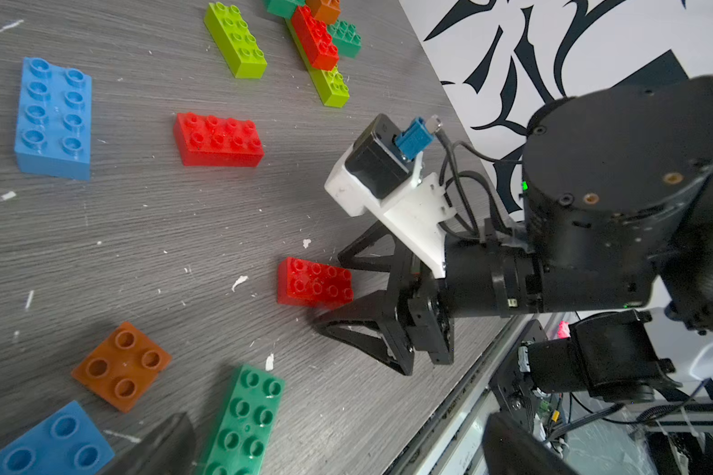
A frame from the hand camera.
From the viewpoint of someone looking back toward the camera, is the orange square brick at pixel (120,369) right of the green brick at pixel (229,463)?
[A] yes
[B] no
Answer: [A] yes
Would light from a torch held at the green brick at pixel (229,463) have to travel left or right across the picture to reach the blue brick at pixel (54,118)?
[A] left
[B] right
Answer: [A] left
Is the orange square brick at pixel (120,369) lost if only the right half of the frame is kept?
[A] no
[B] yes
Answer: [B] yes
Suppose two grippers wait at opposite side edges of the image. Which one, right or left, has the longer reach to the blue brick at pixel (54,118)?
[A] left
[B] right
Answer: [B] right
